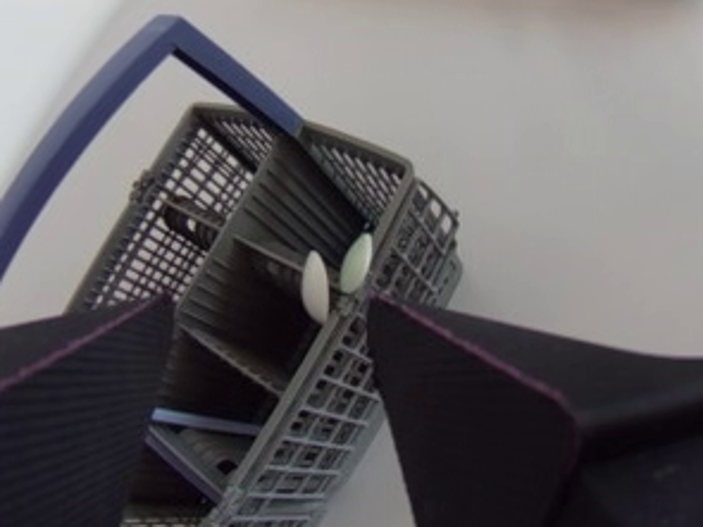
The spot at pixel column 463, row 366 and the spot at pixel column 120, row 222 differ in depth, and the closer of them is the spot at pixel column 463, row 366.
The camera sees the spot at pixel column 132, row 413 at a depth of 8.5 centimeters.
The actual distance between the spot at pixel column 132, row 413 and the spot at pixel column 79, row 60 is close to 69.1 centimeters.
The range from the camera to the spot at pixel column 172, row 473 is 26.7 centimeters.
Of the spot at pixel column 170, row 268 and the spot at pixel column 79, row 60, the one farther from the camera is the spot at pixel column 79, row 60.
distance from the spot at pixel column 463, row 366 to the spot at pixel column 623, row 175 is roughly 27.5 centimeters
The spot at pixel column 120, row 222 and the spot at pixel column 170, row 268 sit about 5.0 centimeters from each other.
